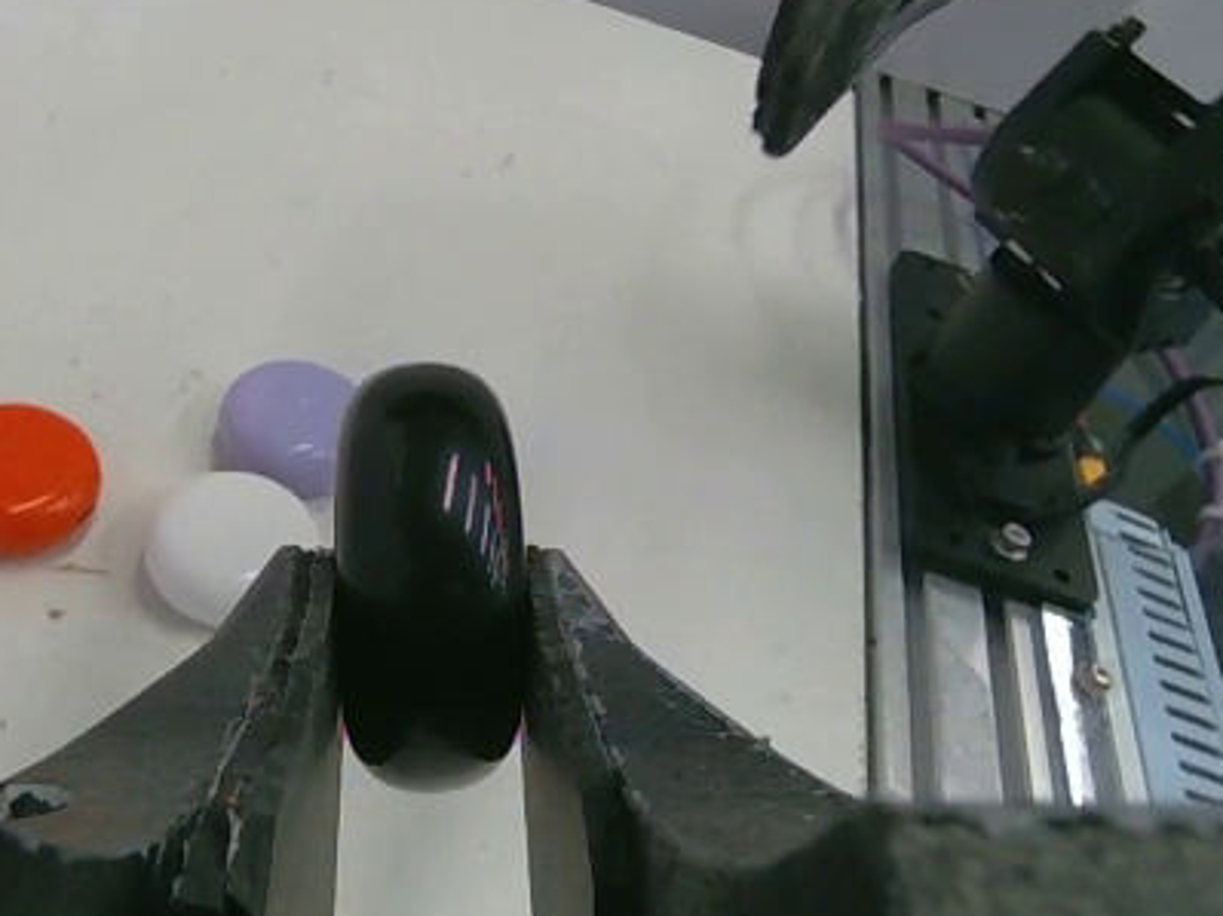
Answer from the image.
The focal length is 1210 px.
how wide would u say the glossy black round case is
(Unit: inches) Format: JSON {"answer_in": 0.8}
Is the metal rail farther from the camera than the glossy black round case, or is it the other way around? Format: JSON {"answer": "metal rail"}
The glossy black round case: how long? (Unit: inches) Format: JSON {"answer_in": 1.8}
